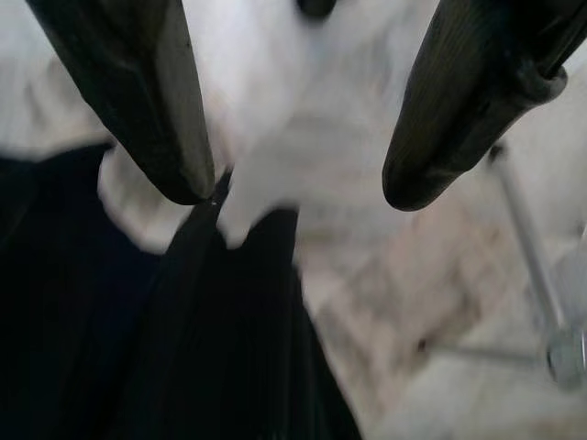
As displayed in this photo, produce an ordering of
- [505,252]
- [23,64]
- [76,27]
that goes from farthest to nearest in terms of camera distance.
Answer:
[505,252]
[23,64]
[76,27]

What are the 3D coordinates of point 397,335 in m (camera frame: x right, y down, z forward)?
(0.237, 0.245, 0.827)

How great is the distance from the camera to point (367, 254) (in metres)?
0.760

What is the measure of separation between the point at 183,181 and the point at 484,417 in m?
1.090

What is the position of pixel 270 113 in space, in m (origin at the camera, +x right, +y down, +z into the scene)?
(-0.041, -0.204, 0.640)

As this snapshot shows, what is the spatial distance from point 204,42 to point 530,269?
0.628 m

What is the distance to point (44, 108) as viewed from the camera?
2.068ft

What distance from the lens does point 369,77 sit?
62.2 centimetres

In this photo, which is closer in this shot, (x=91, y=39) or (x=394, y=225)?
(x=91, y=39)

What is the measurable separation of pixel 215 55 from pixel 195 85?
600 millimetres

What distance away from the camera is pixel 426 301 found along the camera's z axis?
800mm

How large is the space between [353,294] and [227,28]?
22.25 inches

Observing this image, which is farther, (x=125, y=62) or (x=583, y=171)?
(x=583, y=171)

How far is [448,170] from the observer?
0.246 feet

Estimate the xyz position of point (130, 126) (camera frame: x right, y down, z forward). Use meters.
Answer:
(-0.029, -0.018, 0.065)

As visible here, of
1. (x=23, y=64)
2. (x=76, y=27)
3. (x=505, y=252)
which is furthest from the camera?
(x=505, y=252)

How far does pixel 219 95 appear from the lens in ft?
2.059

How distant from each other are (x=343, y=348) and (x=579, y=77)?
2.303 ft

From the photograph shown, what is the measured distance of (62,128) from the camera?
0.644m

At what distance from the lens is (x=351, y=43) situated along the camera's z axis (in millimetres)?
602

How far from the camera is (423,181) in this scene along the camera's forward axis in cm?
8.3

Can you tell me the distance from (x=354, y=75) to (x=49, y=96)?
53.0 centimetres

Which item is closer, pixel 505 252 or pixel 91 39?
pixel 91 39
